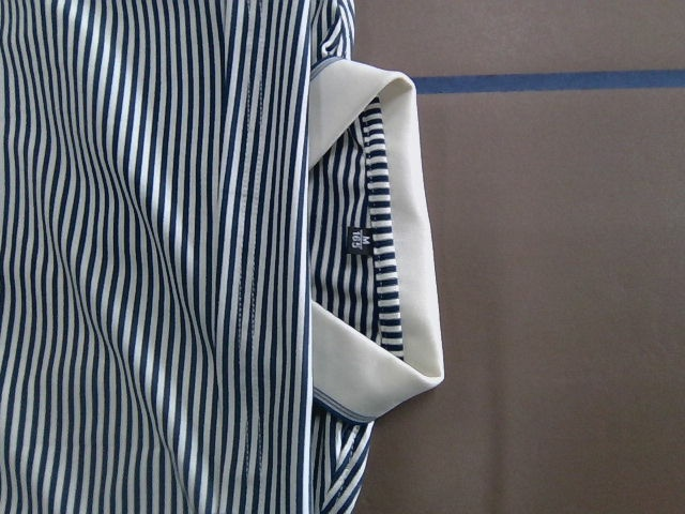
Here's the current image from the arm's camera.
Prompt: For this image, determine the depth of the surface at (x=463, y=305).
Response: Maybe 25.5 centimetres.

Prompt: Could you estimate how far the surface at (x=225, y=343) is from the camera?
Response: Depth: 24.2 centimetres.

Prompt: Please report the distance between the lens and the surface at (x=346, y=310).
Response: I'd say 25.3 centimetres.

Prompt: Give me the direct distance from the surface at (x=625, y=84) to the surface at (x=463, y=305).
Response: The distance is about 14.9 centimetres.

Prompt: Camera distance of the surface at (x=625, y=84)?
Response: Close to 26.5 centimetres.

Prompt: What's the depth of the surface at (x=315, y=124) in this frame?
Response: 25.7 centimetres or so.

